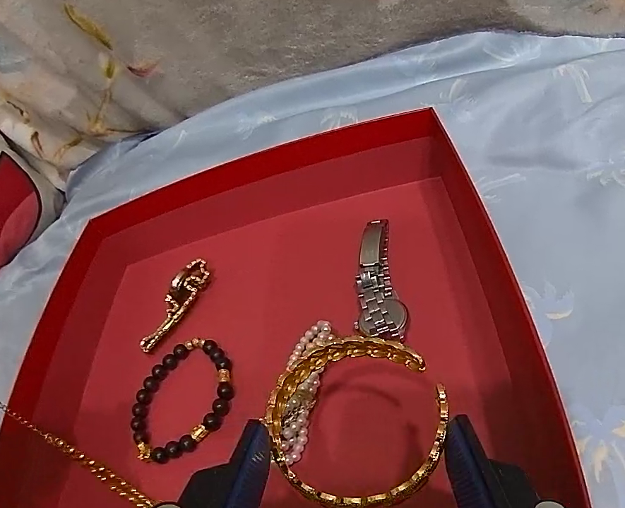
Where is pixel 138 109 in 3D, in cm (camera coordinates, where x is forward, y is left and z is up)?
(44.4, 19.5, 16.5)

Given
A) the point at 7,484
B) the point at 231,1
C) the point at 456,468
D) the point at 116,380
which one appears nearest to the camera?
the point at 456,468

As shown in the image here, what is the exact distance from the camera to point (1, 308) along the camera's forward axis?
359mm

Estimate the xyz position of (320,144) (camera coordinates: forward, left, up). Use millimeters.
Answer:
(252, -4, 65)

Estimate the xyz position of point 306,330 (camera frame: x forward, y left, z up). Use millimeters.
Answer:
(210, 3, -37)

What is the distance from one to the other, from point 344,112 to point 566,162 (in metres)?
0.158

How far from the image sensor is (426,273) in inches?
8.31

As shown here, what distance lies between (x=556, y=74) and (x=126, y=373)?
333 millimetres

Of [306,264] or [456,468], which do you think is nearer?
[456,468]

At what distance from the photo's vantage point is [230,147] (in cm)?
35.9

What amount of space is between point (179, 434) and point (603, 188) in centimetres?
25.9

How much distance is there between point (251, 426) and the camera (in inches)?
4.31

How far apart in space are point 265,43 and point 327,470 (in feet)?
1.166

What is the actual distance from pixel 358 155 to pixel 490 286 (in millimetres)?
119

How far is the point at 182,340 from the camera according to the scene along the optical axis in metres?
0.234

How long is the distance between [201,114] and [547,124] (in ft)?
1.021

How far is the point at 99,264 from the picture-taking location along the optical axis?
0.284 metres

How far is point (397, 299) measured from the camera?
20.0 centimetres

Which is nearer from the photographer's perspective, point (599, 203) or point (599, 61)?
point (599, 203)

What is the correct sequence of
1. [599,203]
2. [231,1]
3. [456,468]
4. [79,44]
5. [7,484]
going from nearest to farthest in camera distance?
[456,468] < [7,484] < [599,203] < [231,1] < [79,44]

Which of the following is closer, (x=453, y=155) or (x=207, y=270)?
(x=453, y=155)

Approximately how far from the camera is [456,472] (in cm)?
9.7

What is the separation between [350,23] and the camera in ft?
1.117
